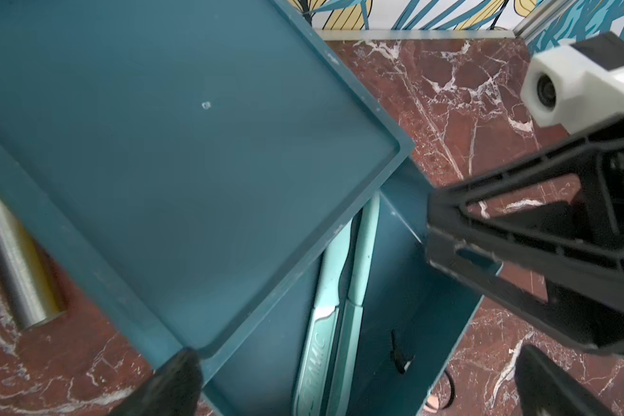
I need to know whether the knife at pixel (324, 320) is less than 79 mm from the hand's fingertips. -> no
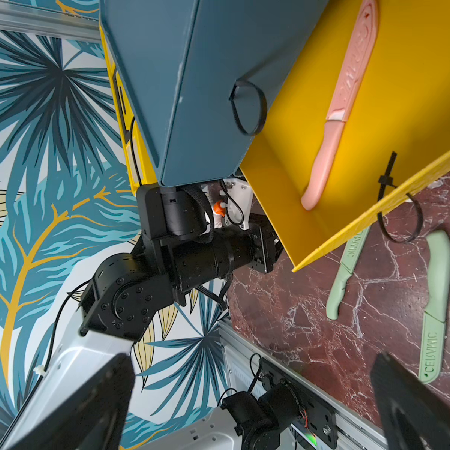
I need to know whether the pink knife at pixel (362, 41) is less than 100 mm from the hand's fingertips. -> no
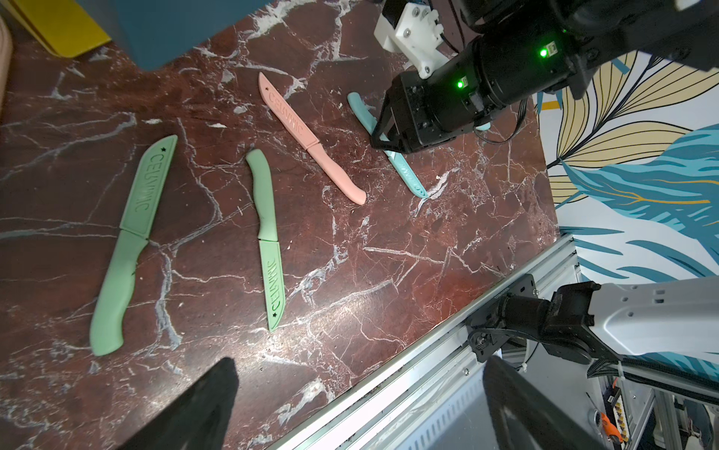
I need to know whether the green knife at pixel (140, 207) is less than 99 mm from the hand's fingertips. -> no
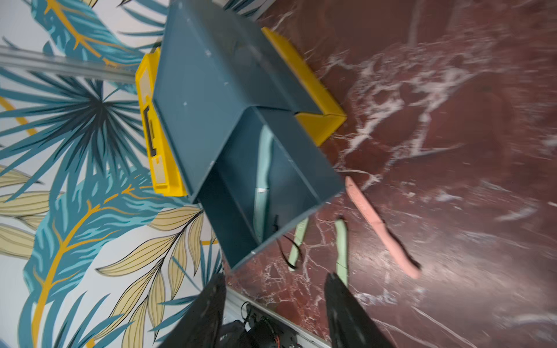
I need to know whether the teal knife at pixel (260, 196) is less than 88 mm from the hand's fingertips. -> no
